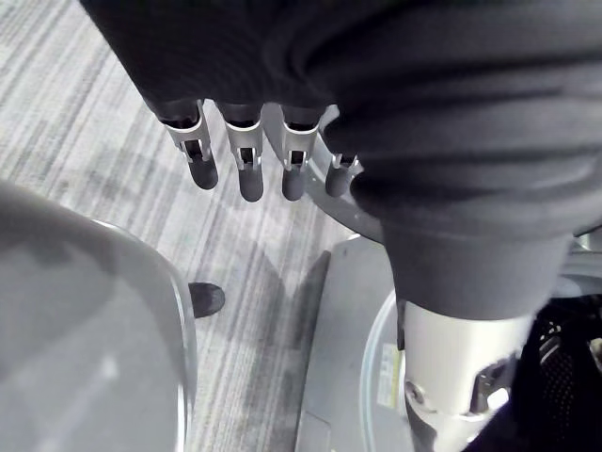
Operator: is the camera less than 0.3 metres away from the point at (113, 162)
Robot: No.
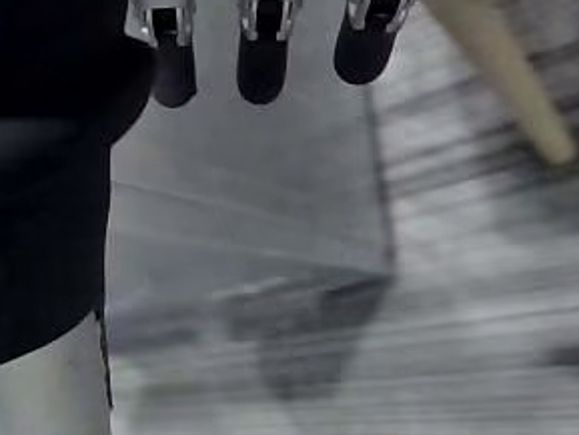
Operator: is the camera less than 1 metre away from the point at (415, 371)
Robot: Yes.
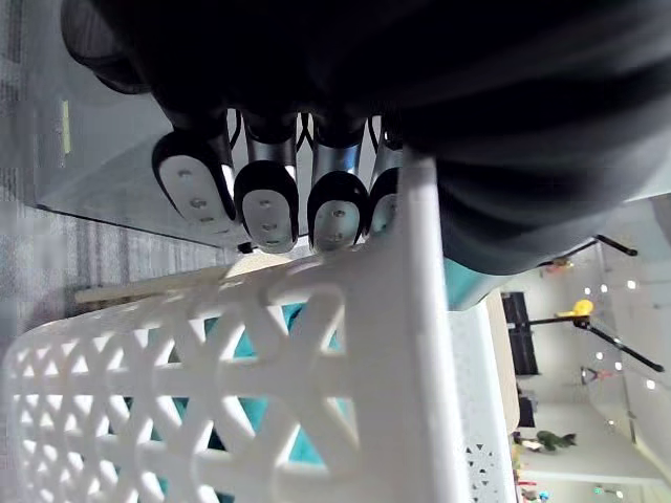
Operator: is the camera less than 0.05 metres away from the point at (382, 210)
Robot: No.
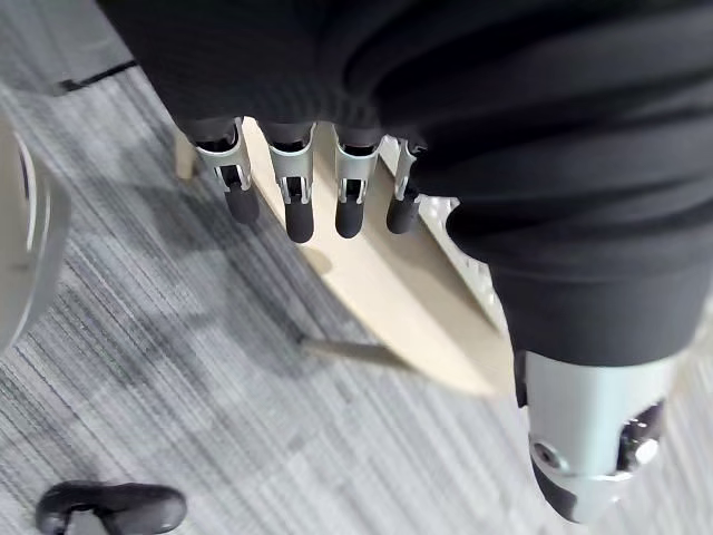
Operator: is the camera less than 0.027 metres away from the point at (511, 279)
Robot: No.
